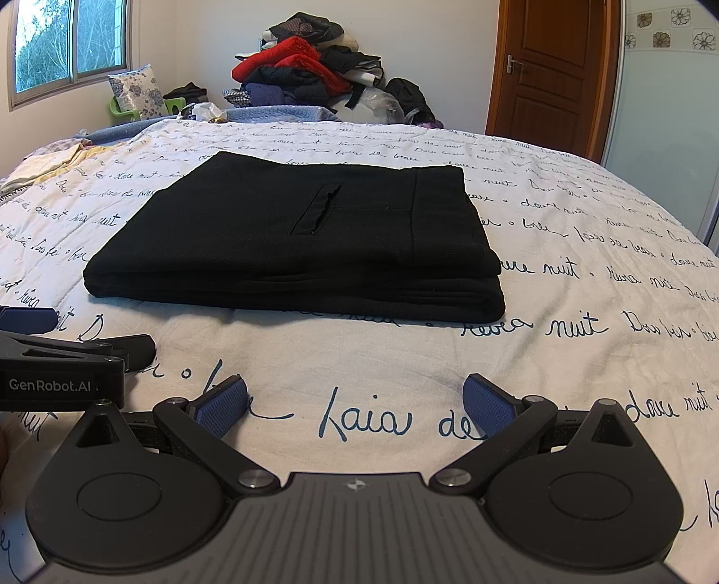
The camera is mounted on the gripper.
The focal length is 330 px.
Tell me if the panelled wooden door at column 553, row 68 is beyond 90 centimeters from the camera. yes
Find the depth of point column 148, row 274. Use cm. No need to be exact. about 17 centimeters
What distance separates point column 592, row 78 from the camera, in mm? about 1508 millimeters
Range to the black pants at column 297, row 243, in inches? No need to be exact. about 7 inches
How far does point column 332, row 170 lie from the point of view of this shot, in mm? about 270 millimeters
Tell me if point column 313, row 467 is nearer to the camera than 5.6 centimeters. no
